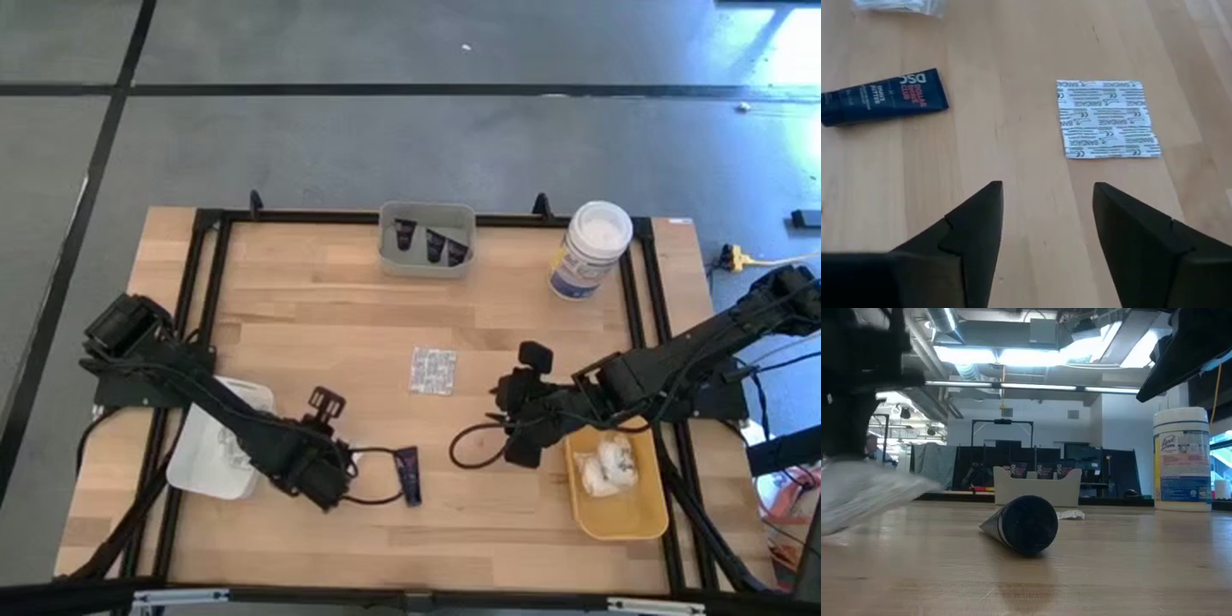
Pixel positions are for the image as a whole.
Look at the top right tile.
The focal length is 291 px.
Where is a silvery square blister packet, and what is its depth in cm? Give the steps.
Pixel: (1108, 118)
Endpoints: (1058, 119), (1149, 117)
Size in pixels = √((1149 − 1058)² + (119 − 117)²) = 91 px
Real size ≈ 9.1 cm
Depth = focal length × real size ÷ size in pixels = 291 × 9.1 ÷ 91 = 29.1 cm
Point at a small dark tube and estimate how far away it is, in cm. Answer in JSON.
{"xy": [881, 95], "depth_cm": 24.6}
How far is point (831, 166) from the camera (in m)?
0.242
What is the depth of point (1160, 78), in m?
0.304
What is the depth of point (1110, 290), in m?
0.226
